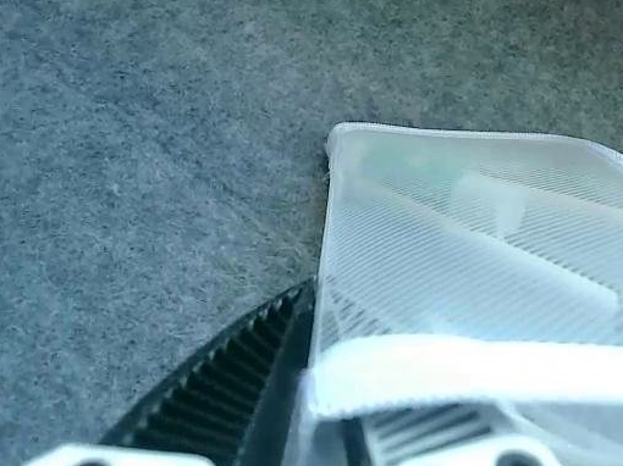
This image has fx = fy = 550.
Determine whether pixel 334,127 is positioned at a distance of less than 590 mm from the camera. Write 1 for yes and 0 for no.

1

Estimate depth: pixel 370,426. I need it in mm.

89 mm

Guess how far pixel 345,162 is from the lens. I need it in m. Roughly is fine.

0.28 m

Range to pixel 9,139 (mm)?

262 mm

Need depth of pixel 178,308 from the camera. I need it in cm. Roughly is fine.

25 cm

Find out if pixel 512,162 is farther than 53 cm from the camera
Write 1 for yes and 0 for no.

0

